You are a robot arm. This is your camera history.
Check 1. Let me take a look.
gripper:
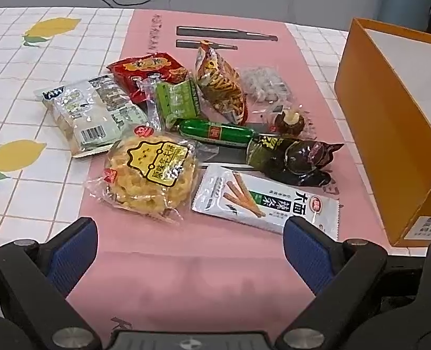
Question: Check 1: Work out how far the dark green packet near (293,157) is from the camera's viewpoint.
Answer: Roughly 403 millimeters.

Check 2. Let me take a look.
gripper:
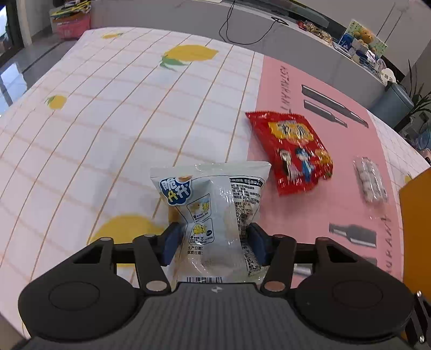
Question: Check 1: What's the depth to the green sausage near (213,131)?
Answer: Roughly 420 millimeters.

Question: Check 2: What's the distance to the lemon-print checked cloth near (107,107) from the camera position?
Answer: Roughly 218 millimeters.

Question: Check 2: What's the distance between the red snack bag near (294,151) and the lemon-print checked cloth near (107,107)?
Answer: Roughly 231 millimeters.

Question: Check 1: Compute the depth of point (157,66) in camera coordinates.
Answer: Roughly 498 millimeters.

